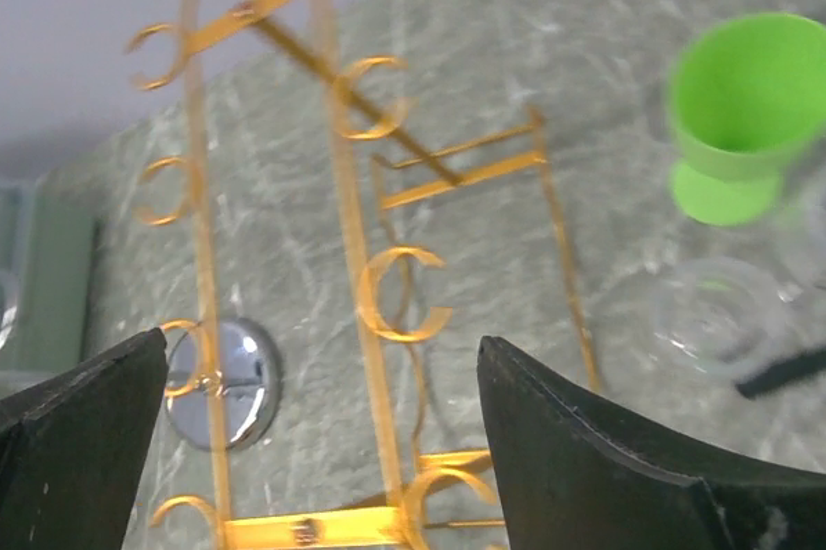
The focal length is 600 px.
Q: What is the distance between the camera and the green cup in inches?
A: 14.1 in
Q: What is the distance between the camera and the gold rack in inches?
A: 8.1 in
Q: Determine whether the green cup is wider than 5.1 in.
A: No
